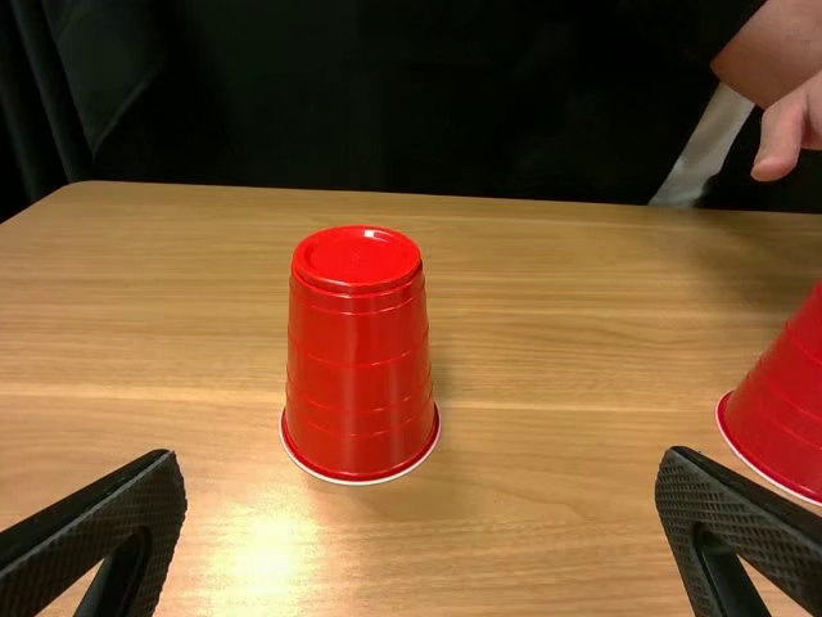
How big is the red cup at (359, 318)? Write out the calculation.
Real size ≈ 13.4 cm
Endpoints: (359, 226), (359, 482)
Size in the image = 482 - 226 = 256 px
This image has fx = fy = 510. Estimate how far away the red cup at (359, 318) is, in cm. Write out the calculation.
Depth = focal length * real size / size in the image = 510 * 13.4 / 256 = 26.7 cm
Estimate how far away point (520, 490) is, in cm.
26.7
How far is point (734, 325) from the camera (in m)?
0.408
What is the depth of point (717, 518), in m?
0.066
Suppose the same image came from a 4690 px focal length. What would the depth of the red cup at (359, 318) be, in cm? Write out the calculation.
Depth = focal length * real size / size in the image = 4690 * 13.4 / 256 = 245.5 cm
